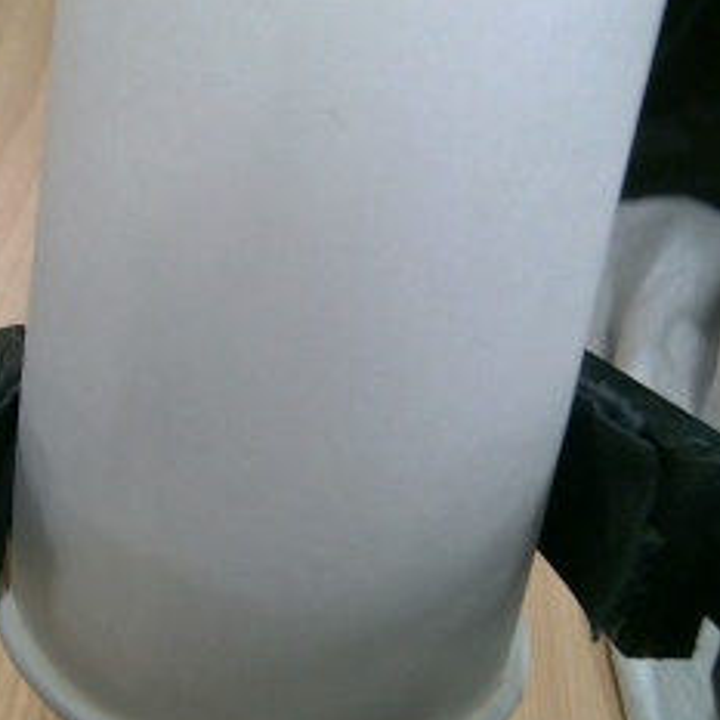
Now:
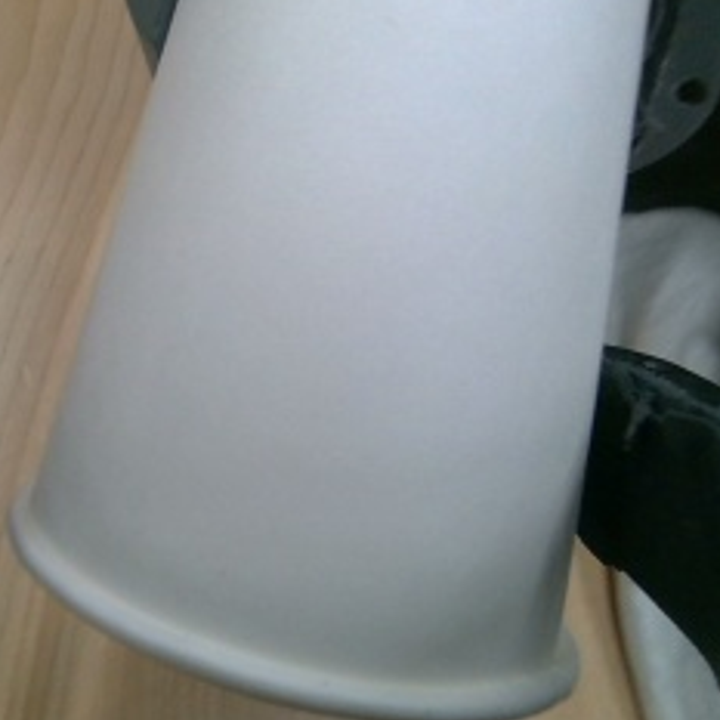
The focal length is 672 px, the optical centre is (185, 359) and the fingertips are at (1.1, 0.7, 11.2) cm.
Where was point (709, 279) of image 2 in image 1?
[695, 264]
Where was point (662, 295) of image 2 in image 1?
[651, 277]
